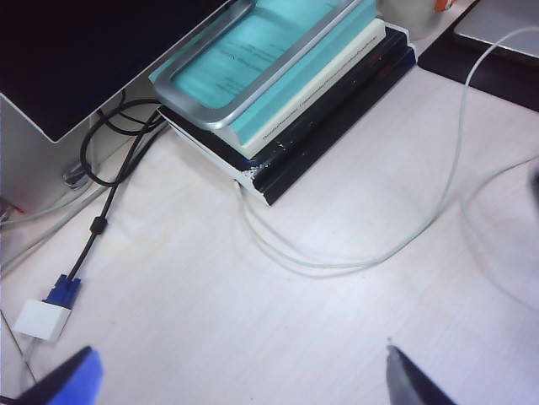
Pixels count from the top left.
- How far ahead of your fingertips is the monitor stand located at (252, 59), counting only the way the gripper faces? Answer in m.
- ~0.437 m
